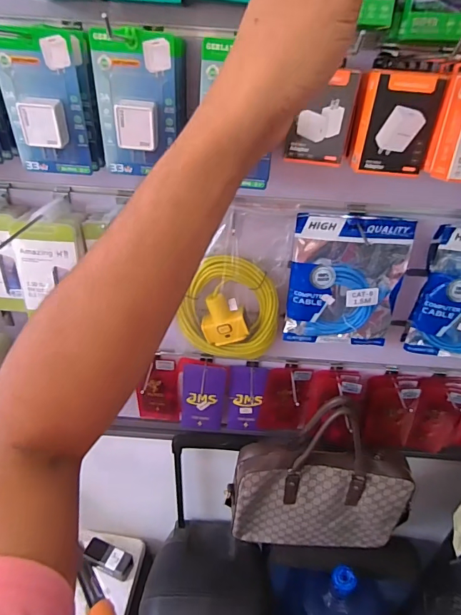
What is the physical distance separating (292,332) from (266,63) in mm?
537

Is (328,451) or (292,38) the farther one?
(328,451)

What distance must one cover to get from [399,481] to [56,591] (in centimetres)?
71.2

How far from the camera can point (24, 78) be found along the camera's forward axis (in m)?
0.438

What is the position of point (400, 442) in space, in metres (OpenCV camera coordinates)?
(0.349, 0.278, 0.841)

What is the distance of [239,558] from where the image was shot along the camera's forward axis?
1.008 meters

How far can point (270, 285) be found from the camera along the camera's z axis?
66.2cm

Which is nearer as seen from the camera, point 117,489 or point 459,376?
point 459,376

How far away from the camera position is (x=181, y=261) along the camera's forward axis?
0.847 ft

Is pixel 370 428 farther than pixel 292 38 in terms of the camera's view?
Yes

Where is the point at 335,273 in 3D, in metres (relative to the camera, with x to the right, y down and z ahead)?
(0.165, -0.053, 0.646)

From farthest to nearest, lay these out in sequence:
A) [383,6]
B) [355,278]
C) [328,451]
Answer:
[328,451] → [355,278] → [383,6]

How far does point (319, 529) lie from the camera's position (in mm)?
859

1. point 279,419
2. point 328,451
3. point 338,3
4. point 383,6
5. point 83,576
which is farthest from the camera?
point 83,576

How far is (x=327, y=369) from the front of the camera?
2.583 feet

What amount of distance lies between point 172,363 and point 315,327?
10.94 inches

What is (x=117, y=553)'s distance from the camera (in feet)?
3.530

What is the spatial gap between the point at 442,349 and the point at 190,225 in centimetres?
59.2

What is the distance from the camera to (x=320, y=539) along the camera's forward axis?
34.81 inches

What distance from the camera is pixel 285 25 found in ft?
0.660

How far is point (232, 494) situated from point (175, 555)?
1.058 feet

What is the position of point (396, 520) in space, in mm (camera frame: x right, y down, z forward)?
(341, 437, 841)

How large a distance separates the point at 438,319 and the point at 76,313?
0.591 m
